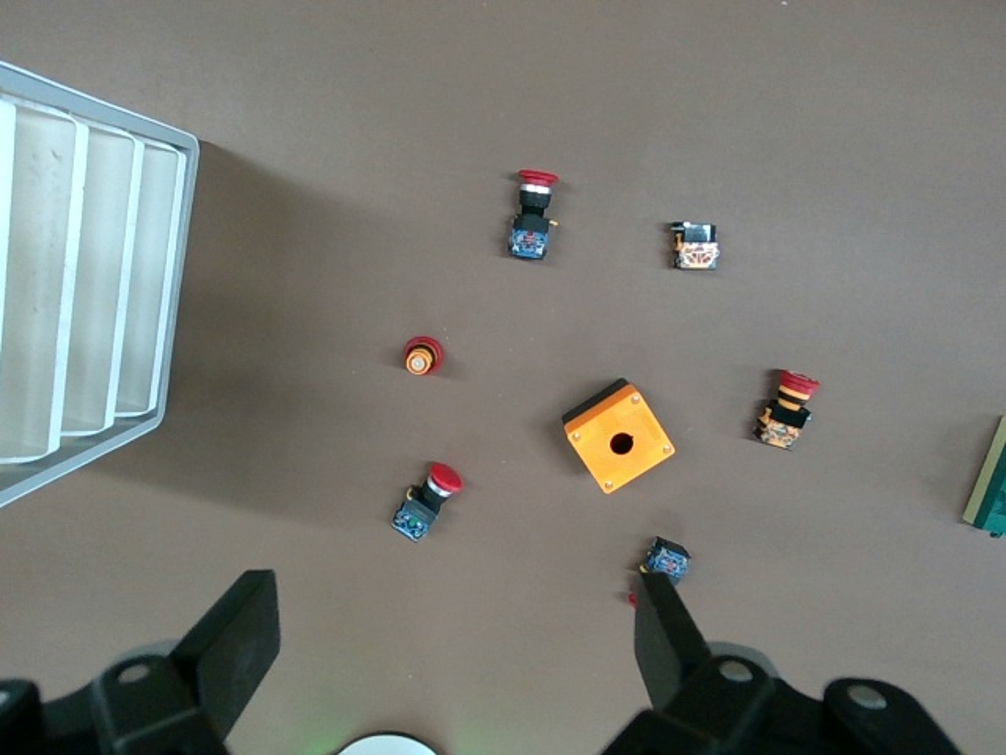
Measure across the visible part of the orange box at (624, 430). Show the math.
True span ≈ 7.6 cm
Edges: (581, 458), (651, 414)
Span in pixels = √((651 − 581)² + (458 − 414)²) = 83 px
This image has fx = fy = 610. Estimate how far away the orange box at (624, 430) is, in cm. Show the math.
Depth = focal length × true span / span in pixels = 610 × 7.6 / 83 = 55.9 cm
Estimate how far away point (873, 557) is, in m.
0.671
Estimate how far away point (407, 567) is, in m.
0.663
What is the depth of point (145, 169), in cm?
51.6
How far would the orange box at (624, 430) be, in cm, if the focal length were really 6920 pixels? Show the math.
Depth = focal length × true span / span in pixels = 6920 × 7.6 / 83 = 633.6 cm
